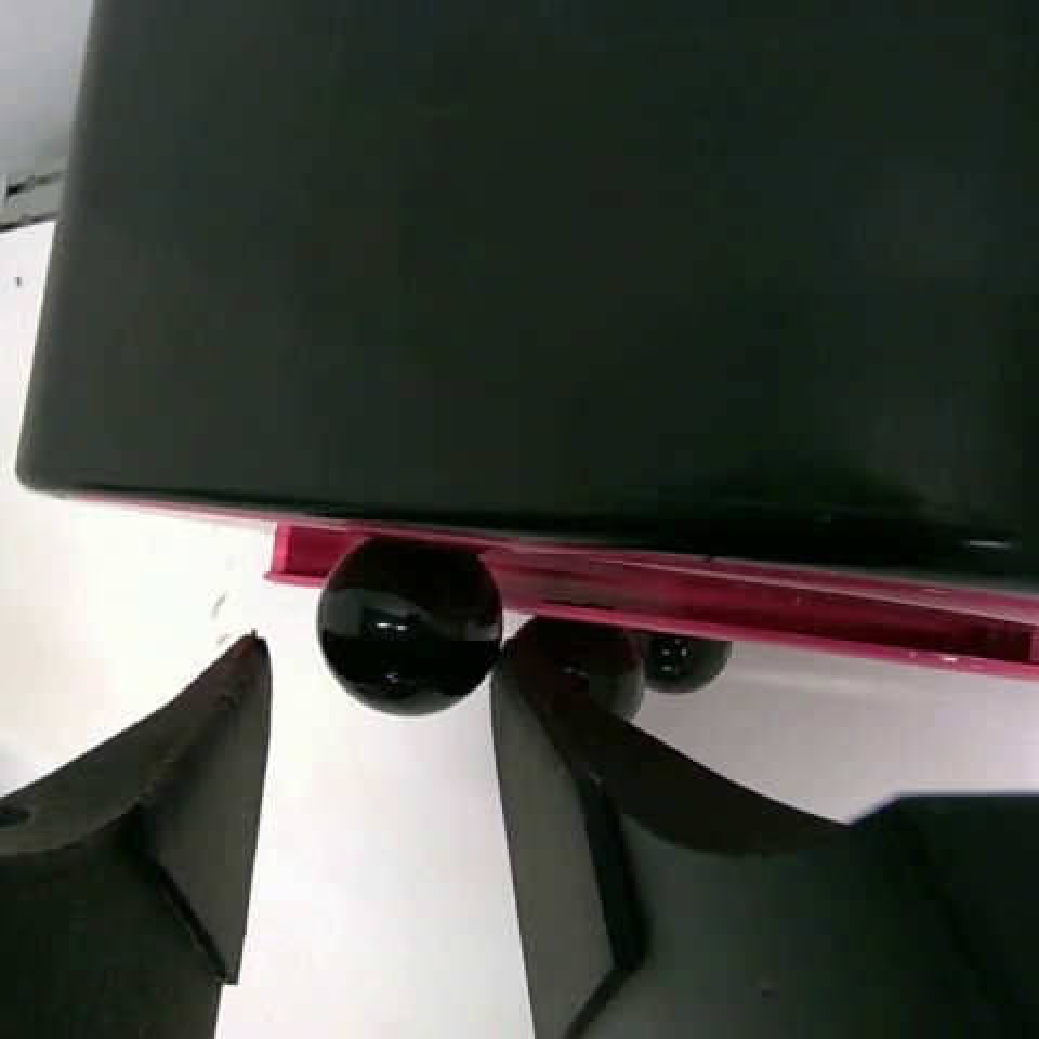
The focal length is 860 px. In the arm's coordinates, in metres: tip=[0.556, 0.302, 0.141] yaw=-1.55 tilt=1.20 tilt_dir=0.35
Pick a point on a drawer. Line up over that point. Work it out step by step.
Drawer: pixel (728, 605)
Spot straight below the gripper: (380, 653)
Offset right in the picture ≈ 0.045 m
Offset up in the picture ≈ 0.009 m
Picture right, in the arm's axes = (cos(yaw), sin(yaw)) = (cos(-1.55), sin(-1.55)) = (0.021, -1.000)
Picture up, in the arm's axes = (-sin(yaw), cos(yaw)) = (1.000, 0.021)
Move = offset right × picture right + offset up × picture up = 0.045 × (0.021, -1.000) + 0.009 × (1.000, 0.021) = (0.010, -0.045) m
Goal = tip + move = (0.556, 0.302) + (0.010, -0.045) = (0.566, 0.257) m
Length of the move = √(0.010² + (-0.045)²) = 0.046 m
Lined up to begin with (within 0.02 m)? 0.046 ≥ 0.02, so no
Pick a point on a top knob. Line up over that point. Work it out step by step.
Top knob: pixel (408, 624)
Spot straight below the gripper: (380, 653)
Offset right in the picture ≈ 0.018 m
Offset up in the picture ≈ 0.003 m
Picture right, in the arm's axes = (cos(yaw), sin(yaw)) = (cos(-1.55), sin(-1.55)) = (0.021, -1.000)
Picture up, in the arm's axes = (-sin(yaw), cos(yaw)) = (1.000, 0.021)
Move = offset right × picture right + offset up × picture up = 0.018 × (0.021, -1.000) + 0.003 × (1.000, 0.021) = (0.003, -0.018) m
Goal = tip + move = (0.556, 0.302) + (0.003, -0.018) = (0.559, 0.284) m
Length of the move = √(0.003² + (-0.018)²) = 0.018 m
Lined up to begin with (within 0.02 m)? 0.018 < 0.02, so yes
